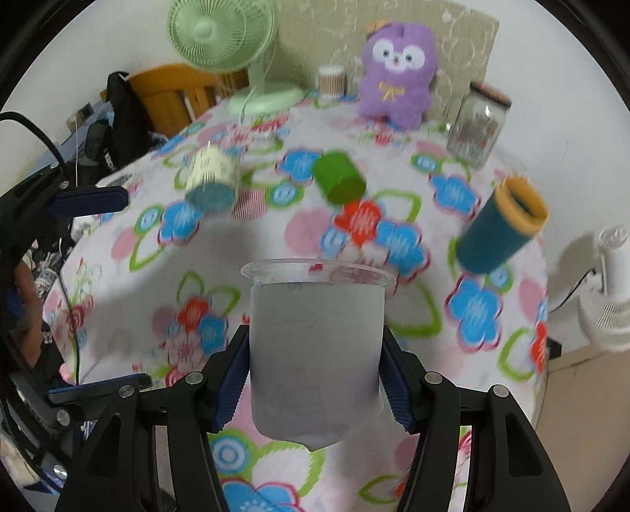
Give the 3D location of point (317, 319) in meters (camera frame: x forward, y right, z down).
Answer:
(0.087, 0.001, 0.018)

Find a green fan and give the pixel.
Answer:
(224, 35)

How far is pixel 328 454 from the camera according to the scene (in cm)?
15.6

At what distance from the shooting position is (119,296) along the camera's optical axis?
0.749 ft

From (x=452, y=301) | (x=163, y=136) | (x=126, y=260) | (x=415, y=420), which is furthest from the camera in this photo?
(x=163, y=136)

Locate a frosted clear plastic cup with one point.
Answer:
(317, 347)

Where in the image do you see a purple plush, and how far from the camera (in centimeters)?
(398, 73), 28.0 centimeters

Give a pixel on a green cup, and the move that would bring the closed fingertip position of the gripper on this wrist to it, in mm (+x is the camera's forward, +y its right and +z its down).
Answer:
[338,179], offset (106, 24, -128)

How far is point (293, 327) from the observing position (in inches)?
3.43

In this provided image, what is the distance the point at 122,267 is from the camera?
248 mm

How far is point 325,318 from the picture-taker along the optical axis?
3.43 inches

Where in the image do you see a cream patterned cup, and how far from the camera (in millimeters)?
(212, 173), 225 millimeters

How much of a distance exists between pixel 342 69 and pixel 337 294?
19.91 inches

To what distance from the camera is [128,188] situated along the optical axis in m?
0.325

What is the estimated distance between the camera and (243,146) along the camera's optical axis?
13.61 inches

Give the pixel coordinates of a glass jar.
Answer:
(478, 126)

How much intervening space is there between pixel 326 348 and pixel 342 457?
14.6 cm

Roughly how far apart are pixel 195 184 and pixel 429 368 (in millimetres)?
290

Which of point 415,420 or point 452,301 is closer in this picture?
point 415,420

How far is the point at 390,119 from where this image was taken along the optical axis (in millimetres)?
362

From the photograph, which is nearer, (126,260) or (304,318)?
(304,318)

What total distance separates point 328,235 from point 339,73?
37.7cm

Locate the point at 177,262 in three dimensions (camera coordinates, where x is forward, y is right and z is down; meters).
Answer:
(0.247, -0.156, -0.007)
